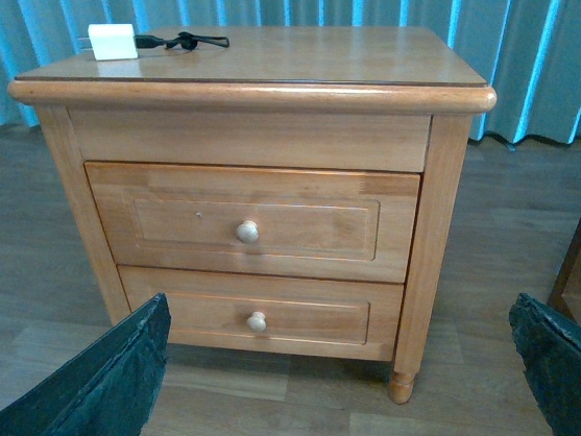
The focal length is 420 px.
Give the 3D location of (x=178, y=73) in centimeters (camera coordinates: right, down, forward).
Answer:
(-11.5, -14.9, 42.5)

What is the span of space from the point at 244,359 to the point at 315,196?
39.4cm

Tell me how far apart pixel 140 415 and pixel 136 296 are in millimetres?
530

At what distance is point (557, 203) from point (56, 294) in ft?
4.156

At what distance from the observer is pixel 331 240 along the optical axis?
1.572 ft

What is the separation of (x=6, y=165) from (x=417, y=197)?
4.920 feet

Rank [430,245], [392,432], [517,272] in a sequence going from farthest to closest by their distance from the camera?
[517,272] → [392,432] → [430,245]

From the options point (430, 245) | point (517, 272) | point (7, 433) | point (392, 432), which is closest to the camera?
point (7, 433)

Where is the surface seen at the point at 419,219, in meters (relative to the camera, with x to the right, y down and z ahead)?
(0.142, 0.002, 0.452)

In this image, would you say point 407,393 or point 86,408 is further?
point 407,393

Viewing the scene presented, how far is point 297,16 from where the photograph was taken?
1371mm

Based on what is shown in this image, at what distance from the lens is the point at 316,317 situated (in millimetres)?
553

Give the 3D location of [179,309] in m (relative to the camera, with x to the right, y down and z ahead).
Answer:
(-0.153, 0.126, 0.580)

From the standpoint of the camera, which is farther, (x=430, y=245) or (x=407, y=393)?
(x=407, y=393)

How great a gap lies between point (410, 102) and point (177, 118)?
0.231 meters

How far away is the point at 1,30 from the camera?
1.510 metres

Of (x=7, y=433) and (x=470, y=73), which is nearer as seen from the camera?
(x=7, y=433)

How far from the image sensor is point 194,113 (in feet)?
1.379

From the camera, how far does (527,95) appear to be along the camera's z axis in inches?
53.04

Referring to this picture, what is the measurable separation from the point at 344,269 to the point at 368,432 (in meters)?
0.277

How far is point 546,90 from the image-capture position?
4.460 ft

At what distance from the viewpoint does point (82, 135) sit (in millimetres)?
453

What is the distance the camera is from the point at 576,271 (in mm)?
715
